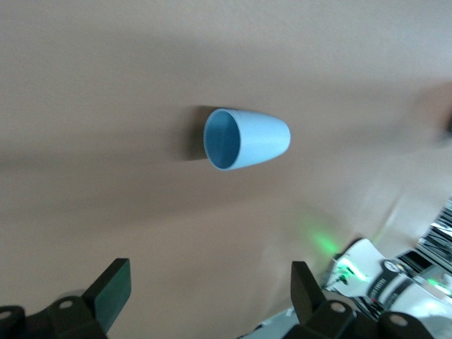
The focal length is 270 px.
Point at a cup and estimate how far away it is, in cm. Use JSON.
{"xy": [246, 139], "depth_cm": 32.5}
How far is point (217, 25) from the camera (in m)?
0.310
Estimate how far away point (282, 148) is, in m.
0.383
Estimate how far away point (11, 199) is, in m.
0.288
